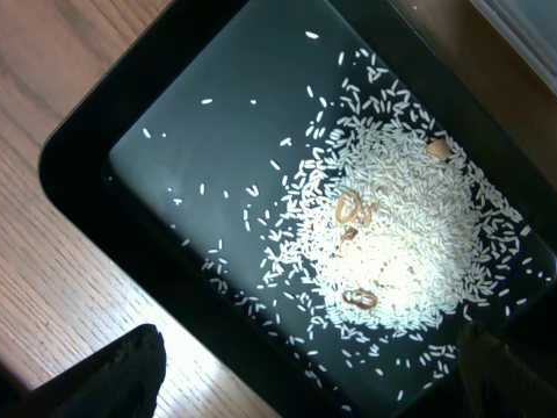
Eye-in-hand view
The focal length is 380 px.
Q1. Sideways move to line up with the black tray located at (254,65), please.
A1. Left 30 mm.

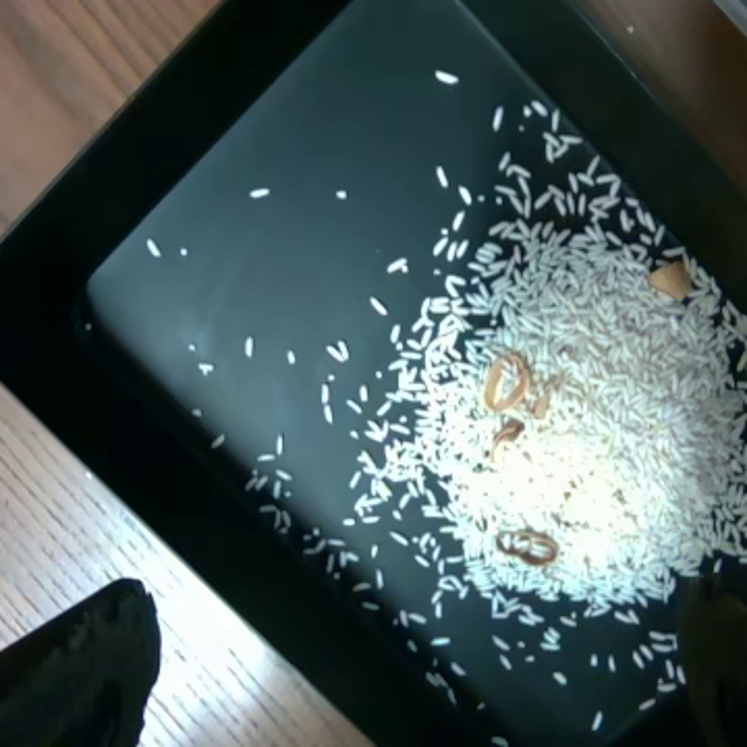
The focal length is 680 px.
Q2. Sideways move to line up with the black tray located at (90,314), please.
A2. Left 109 mm.

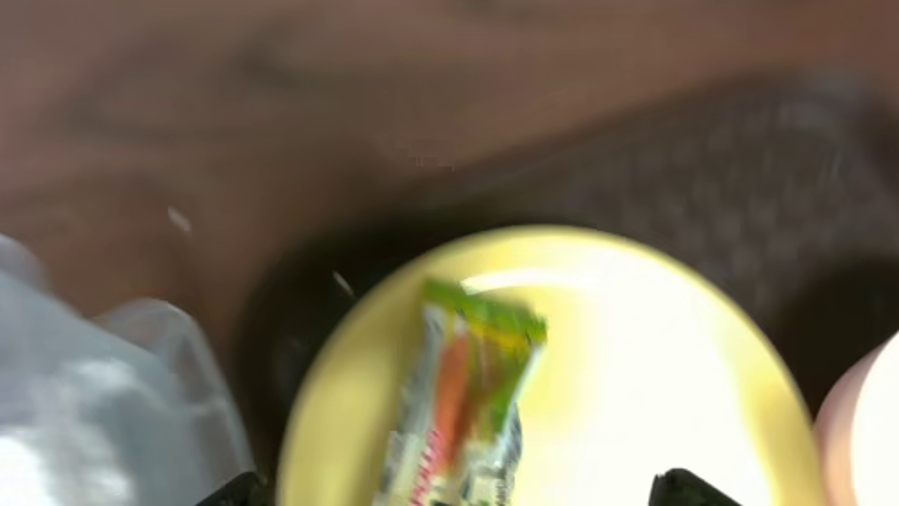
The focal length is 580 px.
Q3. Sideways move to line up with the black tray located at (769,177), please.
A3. Right 137 mm.

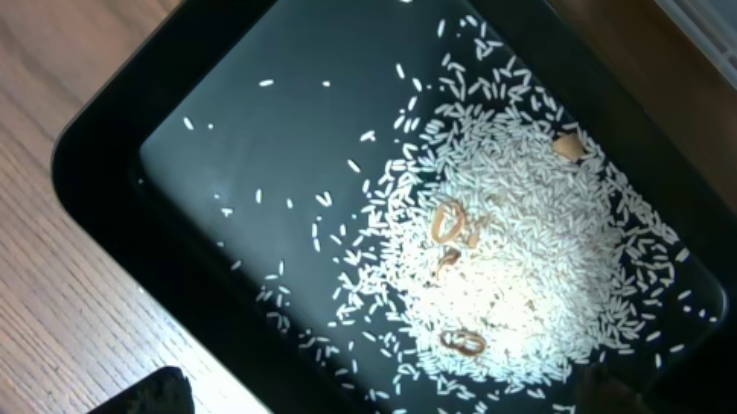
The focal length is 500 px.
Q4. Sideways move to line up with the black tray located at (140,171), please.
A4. Left 111 mm.

